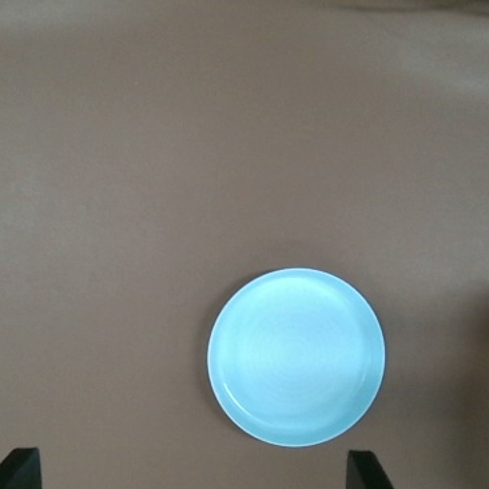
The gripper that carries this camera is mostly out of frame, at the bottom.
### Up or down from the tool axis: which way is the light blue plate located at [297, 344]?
down

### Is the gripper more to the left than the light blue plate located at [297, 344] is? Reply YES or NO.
YES

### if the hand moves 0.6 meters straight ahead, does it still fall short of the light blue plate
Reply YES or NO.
NO

